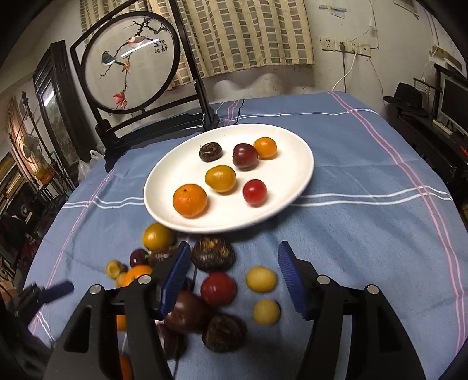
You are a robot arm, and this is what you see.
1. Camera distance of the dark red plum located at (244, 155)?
The dark red plum located at (244, 155) lies at roughly 25.8 cm from the camera.
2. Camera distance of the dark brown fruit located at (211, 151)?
The dark brown fruit located at (211, 151) lies at roughly 30.8 cm from the camera.
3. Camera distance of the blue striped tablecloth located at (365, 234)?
The blue striped tablecloth located at (365, 234) lies at roughly 15.8 cm from the camera.
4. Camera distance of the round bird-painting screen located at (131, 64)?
The round bird-painting screen located at (131, 64) lies at roughly 30.5 cm from the camera.
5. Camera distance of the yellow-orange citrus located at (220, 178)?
The yellow-orange citrus located at (220, 178) lies at roughly 23.4 cm from the camera.
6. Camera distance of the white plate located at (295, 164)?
The white plate located at (295, 164) lies at roughly 25.1 cm from the camera.
